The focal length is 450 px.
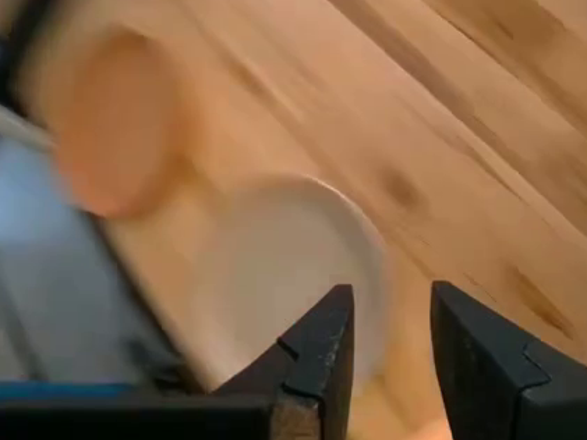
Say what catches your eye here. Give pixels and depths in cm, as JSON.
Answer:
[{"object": "grey-white plate", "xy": [292, 275], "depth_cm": 37.9}, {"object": "terracotta plate", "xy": [117, 120], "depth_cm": 50.4}]

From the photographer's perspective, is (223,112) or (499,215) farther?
(223,112)

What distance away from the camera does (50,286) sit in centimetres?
59.4

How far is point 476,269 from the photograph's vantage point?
300mm

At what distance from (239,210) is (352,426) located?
0.204m

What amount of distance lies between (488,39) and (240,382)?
12.39 inches

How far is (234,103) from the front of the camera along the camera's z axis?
423mm

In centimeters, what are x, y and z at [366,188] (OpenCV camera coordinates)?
(5.7, -2.4, 34.8)

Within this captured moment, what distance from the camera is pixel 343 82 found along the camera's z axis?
1.187ft

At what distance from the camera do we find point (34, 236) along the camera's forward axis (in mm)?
614

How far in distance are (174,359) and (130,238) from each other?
13.9 centimetres

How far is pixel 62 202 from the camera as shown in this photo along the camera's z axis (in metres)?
0.581

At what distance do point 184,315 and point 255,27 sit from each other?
0.274 m

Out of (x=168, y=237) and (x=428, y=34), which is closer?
(x=428, y=34)

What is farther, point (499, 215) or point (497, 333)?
point (499, 215)

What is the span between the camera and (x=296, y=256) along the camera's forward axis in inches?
14.87

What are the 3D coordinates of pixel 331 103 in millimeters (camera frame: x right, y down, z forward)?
(31, -94, 368)

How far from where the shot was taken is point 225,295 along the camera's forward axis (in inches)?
16.46
